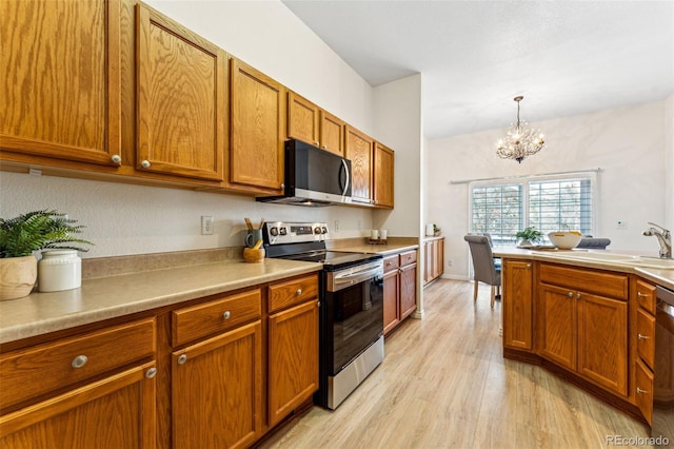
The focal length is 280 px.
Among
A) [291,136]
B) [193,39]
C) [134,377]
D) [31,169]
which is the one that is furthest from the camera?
[291,136]

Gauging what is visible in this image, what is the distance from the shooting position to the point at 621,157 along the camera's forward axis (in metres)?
4.27

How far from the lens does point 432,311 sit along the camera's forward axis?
11.9 feet

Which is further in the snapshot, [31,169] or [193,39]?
[193,39]

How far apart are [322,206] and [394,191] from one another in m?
1.20

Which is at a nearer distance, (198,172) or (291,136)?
(198,172)

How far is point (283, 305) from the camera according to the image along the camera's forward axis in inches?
57.5

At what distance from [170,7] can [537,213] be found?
18.9 ft

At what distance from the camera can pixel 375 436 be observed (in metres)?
1.50

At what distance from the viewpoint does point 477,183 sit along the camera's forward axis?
5.48 metres

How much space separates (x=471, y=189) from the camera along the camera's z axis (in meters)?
5.54

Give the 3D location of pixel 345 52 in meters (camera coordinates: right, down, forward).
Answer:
(0.10, -1.87, 2.99)

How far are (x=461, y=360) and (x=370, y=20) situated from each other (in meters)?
3.10

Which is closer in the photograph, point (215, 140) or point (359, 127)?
point (215, 140)

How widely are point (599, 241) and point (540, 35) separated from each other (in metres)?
2.70

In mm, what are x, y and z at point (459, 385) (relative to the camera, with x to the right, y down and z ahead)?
(877, 1148, 1972)

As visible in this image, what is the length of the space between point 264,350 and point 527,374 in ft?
6.61

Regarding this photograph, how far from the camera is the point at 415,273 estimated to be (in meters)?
3.32

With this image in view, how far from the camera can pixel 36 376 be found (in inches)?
28.7

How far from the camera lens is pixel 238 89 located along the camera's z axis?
164 centimetres

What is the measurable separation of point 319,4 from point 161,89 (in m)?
1.76

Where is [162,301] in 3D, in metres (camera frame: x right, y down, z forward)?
(-0.62, 0.27, 0.98)

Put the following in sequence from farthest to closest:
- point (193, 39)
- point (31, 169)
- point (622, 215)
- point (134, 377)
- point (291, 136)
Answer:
point (622, 215) > point (291, 136) > point (193, 39) > point (31, 169) > point (134, 377)
